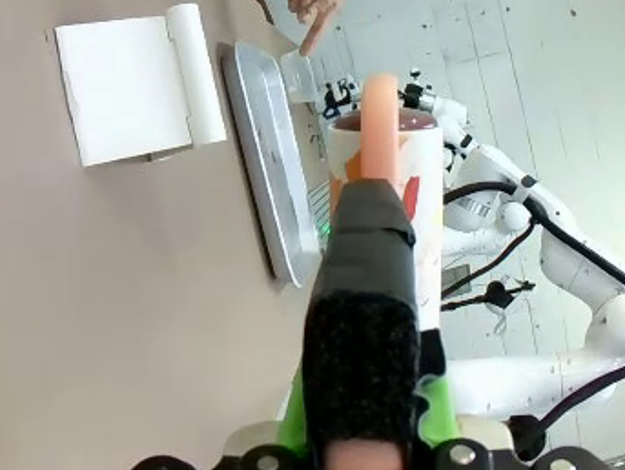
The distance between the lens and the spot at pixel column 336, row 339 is 9.7 cm.
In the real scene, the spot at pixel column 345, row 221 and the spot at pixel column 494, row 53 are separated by 388.0 cm, point to point.
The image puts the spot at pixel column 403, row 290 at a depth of 9.8 cm.
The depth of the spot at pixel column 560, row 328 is 379.7 cm.
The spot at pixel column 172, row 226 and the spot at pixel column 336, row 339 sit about 50.9 cm from each other.
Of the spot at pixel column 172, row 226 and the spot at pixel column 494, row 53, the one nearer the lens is the spot at pixel column 172, row 226.
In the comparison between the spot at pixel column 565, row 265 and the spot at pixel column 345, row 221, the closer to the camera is the spot at pixel column 345, row 221.
